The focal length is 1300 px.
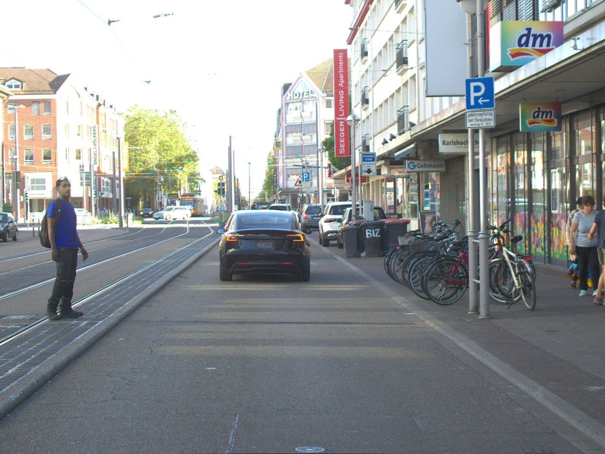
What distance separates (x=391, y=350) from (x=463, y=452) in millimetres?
5843

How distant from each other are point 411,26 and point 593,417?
165ft

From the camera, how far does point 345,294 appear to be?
23.1 metres

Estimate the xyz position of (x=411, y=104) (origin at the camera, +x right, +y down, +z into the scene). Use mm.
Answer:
(5188, -5798, 61679)

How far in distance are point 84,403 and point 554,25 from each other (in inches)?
655

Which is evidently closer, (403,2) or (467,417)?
(467,417)

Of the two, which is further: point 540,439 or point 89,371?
point 89,371

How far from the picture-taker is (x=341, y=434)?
902cm

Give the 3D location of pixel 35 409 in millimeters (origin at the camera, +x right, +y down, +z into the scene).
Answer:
(-2036, 1381, 9860)

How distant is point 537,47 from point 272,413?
53.6ft

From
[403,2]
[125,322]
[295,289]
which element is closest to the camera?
[125,322]

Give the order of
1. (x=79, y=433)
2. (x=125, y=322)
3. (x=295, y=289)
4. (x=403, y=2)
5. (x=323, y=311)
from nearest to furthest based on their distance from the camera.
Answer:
(x=79, y=433) < (x=125, y=322) < (x=323, y=311) < (x=295, y=289) < (x=403, y=2)

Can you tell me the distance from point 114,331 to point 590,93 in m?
12.0

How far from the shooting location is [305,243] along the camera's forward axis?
2527cm

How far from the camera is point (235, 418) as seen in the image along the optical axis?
9.67m

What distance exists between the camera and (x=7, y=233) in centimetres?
6010

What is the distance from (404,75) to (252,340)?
48.6 metres

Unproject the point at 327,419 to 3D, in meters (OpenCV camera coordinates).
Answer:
(0.19, 1.41, 9.61)

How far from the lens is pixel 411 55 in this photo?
5776 centimetres

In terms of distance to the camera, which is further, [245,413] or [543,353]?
[543,353]

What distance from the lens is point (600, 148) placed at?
28766mm

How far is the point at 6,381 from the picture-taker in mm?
10979

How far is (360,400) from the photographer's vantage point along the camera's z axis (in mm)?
10608
